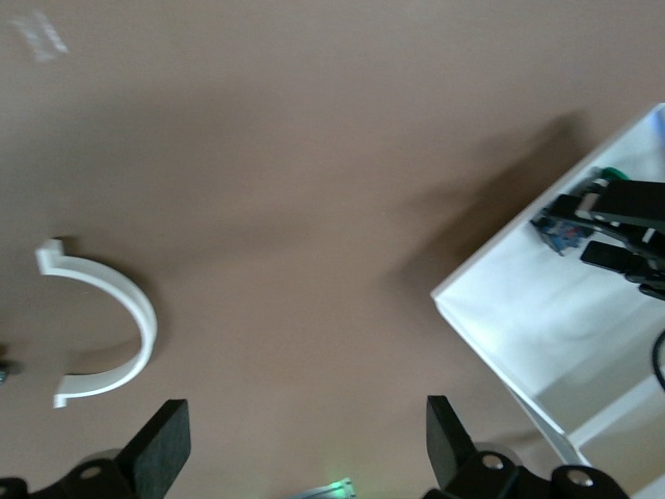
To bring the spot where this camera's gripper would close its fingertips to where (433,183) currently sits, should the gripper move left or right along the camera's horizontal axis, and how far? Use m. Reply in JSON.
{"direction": "right", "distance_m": 0.109}

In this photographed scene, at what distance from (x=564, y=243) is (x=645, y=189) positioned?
9.9 centimetres

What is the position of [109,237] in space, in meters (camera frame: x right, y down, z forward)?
(-0.211, -0.015, 0.373)

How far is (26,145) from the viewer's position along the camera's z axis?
0.324m

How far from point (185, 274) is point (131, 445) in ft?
0.999

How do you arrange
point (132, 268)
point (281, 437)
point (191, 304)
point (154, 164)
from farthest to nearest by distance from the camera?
point (281, 437)
point (191, 304)
point (132, 268)
point (154, 164)

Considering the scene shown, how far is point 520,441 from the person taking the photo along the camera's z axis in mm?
652

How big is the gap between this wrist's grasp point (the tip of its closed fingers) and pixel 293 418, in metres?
0.401

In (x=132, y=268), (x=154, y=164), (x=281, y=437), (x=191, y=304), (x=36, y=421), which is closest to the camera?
(x=154, y=164)

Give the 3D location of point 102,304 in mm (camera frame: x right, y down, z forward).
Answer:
(-236, 50, 404)

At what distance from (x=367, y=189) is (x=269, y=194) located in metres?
0.095

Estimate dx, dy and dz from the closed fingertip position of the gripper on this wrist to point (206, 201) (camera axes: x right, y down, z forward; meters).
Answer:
(-0.110, -0.111, 0.209)

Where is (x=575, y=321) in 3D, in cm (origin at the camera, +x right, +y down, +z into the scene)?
(27.1, 7.7, 45.2)

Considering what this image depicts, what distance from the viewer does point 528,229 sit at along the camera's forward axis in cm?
38.7

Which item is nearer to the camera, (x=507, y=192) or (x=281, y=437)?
(x=507, y=192)

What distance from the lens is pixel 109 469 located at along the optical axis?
105 millimetres

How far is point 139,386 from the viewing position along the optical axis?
461mm

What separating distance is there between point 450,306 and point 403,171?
144 millimetres

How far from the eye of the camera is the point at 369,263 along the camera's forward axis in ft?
1.437

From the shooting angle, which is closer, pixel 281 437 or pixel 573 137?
pixel 573 137

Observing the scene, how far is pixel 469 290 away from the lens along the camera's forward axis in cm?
40.8

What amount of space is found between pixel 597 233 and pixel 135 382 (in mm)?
515

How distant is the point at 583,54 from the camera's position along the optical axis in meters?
0.372

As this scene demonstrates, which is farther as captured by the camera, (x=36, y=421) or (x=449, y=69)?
(x=36, y=421)

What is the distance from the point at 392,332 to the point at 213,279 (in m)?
0.220

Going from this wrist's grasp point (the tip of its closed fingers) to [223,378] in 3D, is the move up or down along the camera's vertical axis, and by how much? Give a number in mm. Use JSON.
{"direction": "down", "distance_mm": 86}

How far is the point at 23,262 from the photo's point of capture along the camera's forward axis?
1.213 feet
